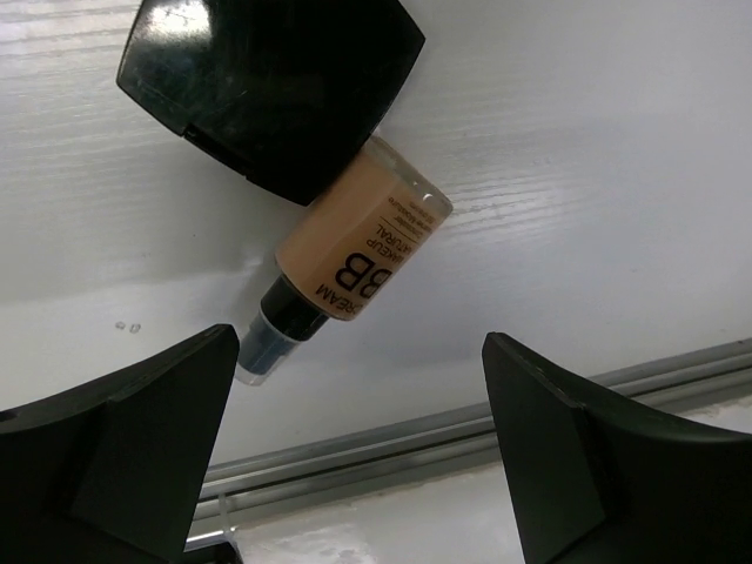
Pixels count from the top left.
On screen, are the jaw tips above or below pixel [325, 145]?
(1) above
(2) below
2
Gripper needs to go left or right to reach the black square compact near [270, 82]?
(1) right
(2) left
2
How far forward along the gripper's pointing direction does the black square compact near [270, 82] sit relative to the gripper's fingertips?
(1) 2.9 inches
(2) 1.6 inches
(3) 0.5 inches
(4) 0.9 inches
2
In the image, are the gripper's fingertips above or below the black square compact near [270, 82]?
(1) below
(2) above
1
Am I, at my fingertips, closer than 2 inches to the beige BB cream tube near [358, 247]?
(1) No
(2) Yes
2
